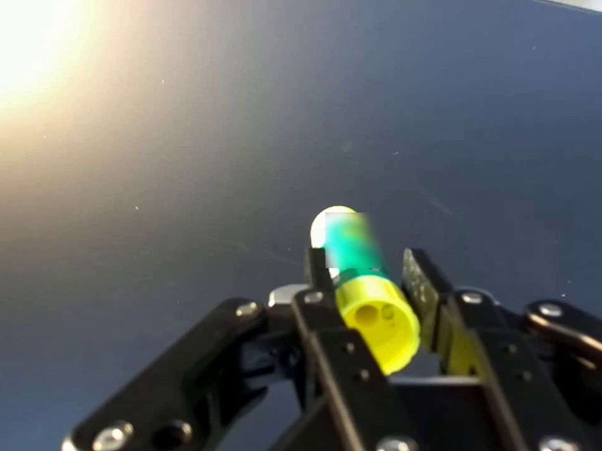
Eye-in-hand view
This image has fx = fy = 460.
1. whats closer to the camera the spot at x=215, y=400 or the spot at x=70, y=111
Closer: the spot at x=215, y=400
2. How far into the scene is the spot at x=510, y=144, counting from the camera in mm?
It's 368 millimetres away.
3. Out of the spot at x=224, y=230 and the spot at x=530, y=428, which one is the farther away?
The farther one is the spot at x=224, y=230.
